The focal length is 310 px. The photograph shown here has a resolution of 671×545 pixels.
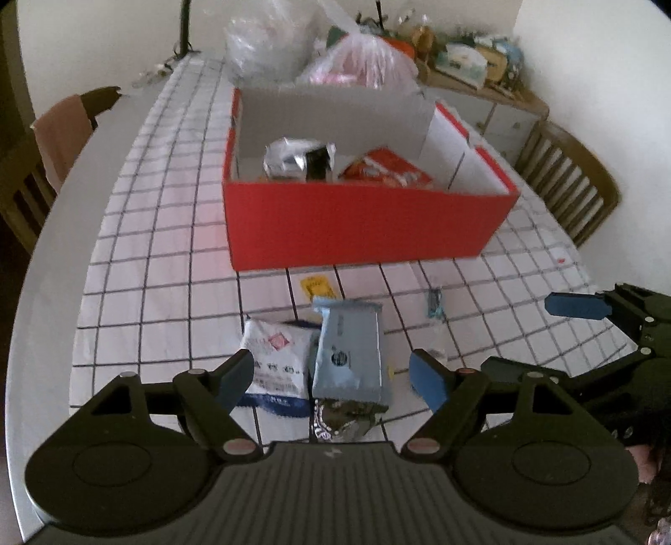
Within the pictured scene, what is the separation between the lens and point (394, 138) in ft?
1.378

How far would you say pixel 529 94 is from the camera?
901mm

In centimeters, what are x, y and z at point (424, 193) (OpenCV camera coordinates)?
(7.3, -6.8, 23.5)

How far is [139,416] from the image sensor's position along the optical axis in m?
0.063

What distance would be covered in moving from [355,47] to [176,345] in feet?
1.882

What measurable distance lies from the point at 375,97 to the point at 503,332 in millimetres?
329

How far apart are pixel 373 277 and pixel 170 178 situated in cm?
28.5

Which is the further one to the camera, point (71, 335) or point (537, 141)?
point (537, 141)

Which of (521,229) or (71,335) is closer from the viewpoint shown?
(71,335)

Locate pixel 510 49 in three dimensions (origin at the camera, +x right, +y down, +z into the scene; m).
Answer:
(0.685, -0.886, 0.814)

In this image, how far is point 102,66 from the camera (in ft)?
2.012

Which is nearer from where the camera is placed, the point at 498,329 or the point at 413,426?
the point at 413,426

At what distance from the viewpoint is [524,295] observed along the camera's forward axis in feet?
1.082

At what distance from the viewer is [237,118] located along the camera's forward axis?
0.936 ft

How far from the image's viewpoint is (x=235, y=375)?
0.367 ft

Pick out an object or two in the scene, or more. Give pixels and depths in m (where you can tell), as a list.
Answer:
- small teal wrapper [436, 302]: 0.291 m
- white packet [276, 360]: 0.227 m
- silver packet [293, 159]: 0.196 m
- red cardboard box [365, 221]: 0.257 m
- light blue packet [350, 352]: 0.221 m
- small yellow sachet [318, 289]

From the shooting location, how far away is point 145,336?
23.4 cm

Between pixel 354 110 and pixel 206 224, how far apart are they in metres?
0.241
